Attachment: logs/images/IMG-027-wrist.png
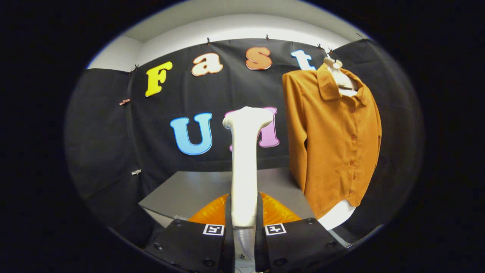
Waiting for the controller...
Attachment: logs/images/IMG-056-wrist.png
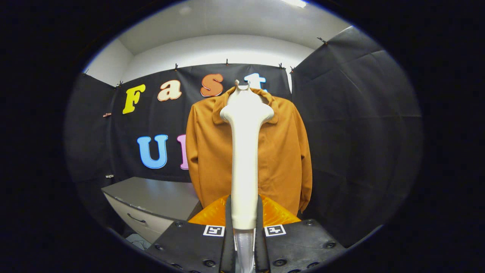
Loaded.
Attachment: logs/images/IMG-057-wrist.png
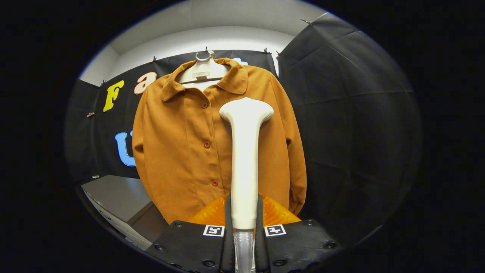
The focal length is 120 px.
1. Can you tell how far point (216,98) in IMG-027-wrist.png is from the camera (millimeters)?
763 mm
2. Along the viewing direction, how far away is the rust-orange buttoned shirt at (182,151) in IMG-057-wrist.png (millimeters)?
249 mm
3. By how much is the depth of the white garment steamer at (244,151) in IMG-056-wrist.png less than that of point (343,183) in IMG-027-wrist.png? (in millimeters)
181 mm
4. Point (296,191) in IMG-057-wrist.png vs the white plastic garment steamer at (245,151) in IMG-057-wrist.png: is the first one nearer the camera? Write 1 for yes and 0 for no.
0
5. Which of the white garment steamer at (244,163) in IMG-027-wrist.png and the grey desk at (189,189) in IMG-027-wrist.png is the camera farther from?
the grey desk
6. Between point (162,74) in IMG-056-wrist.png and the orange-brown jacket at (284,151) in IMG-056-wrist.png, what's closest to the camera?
the orange-brown jacket at (284,151) in IMG-056-wrist.png
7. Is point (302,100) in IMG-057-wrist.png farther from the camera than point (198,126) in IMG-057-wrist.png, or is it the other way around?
point (302,100) in IMG-057-wrist.png
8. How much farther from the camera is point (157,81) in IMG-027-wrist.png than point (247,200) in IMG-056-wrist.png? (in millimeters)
546 mm
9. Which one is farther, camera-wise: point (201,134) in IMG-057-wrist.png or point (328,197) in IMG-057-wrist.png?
point (328,197) in IMG-057-wrist.png
